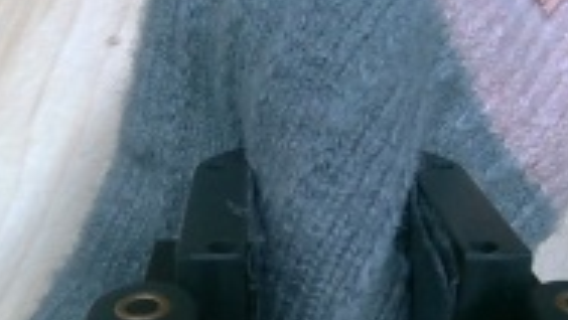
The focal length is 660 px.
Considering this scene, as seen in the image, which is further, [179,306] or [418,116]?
[418,116]

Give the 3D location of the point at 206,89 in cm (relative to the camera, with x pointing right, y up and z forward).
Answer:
(-1.3, 1.1, 10.9)

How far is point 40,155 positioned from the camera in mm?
210

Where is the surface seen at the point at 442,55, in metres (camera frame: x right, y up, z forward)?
(0.025, 0.016, 0.105)

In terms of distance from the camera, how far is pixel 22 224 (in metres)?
0.20

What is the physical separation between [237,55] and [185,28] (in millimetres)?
12

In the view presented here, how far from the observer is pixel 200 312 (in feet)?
0.25

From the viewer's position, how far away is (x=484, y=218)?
0.274ft

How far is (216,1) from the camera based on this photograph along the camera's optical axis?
10.6 centimetres

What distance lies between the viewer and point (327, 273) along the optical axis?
8.8 centimetres

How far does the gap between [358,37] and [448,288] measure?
0.04 m

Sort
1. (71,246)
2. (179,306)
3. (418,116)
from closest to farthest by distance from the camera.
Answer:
(179,306) < (418,116) < (71,246)

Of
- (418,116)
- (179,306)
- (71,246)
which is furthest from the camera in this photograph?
(71,246)

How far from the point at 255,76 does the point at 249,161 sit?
13 mm

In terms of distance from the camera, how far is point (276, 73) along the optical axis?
96mm

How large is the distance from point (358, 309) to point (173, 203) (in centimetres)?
4.3

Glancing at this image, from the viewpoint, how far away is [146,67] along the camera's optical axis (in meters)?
0.12

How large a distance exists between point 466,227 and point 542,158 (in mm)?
40

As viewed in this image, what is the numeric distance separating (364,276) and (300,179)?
16 mm

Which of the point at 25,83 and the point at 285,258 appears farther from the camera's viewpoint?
the point at 25,83

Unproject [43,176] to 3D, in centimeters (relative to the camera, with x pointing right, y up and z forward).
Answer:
(-7.6, -0.5, 20.7)

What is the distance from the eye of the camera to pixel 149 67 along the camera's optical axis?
115 mm
